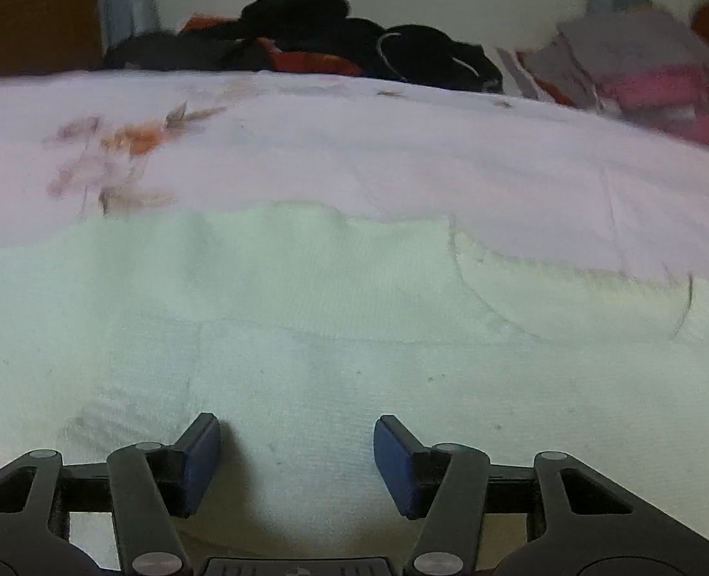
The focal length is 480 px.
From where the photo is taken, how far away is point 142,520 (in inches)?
2.50

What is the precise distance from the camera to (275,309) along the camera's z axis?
7.63 inches

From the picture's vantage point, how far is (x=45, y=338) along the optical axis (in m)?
0.175

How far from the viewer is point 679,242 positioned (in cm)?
25.4

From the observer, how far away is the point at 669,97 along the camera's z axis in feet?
3.212

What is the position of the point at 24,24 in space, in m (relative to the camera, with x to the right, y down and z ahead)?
(-1.429, -1.231, 1.532)

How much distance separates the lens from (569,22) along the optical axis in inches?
52.28

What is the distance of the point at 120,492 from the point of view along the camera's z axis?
0.072 meters

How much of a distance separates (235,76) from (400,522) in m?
0.388

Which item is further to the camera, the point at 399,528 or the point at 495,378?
the point at 495,378

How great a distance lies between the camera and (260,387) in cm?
16.5

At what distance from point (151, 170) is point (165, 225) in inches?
2.34

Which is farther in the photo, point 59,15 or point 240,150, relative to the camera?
point 59,15

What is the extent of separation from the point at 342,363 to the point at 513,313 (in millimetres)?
79

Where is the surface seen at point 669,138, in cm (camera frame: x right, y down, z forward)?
(30.5, -14.4, 37.1)

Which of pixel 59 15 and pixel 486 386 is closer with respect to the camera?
pixel 486 386

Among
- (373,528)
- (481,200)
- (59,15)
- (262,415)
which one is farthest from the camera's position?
(59,15)

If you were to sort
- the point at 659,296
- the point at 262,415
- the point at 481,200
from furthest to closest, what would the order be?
the point at 481,200
the point at 659,296
the point at 262,415

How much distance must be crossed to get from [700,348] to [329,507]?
18.9 cm

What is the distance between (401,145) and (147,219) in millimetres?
166

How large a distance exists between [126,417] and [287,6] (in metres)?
1.338

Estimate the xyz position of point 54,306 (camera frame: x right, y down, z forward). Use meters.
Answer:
(-0.136, 0.007, 0.189)

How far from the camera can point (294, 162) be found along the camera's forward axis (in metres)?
0.279
